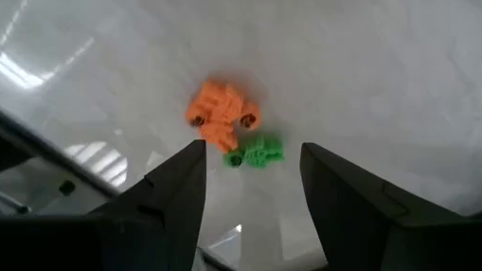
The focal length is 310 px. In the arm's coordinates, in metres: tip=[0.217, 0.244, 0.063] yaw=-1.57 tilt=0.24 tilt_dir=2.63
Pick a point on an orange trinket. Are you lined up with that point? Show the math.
Orange trinket: at (220, 114)
Spot straight below the gripper: (257, 87)
Error right in the picture ≈ -0.018 m
Error up in the picture ≈ -0.015 m
Picture right, in the arm's axes = (cos(yaw), sin(yaw)) = (cos(-1.57), sin(-1.57)) = (0.001, -1.000)
Picture up, in the arm's axes = (-sin(yaw), cos(yaw)) = (1.000, 0.001)
Move = error right × picture right + error up × picture up = -0.018 × (0.001, -1.000) + (-0.015) × (1.000, 0.001) = (-0.015, 0.018) m
Goal = tip + move = (0.217, 0.244) + (-0.015, 0.018) = (0.202, 0.262) m
Length of the move = √((-0.015)² + 0.018²) = 0.023 m
Lined up (within 0.02 m)? 0.023 ≥ 0.02, so no
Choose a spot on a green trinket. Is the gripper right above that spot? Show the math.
Green trinket: at (256, 154)
Spot straight below the gripper: (257, 87)
Error right in the picture ≈ 0.002 m
Error up in the picture ≈ -0.040 m
Picture right, in the arm's axes = (cos(yaw), sin(yaw)) = (cos(-1.57), sin(-1.57)) = (0.001, -1.000)
Picture up, in the arm's axes = (-sin(yaw), cos(yaw)) = (1.000, 0.001)
Move = error right × picture right + error up × picture up = 0.002 × (0.001, -1.000) + (-0.040) × (1.000, 0.001) = (-0.040, -0.002) m
Goal = tip + move = (0.217, 0.244) + (-0.040, -0.002) = (0.177, 0.242) m
Length of the move = √((-0.040)² + (-0.002)²) = 0.040 m
Lined up (within 0.02 m)? 0.040 ≥ 0.02, so no
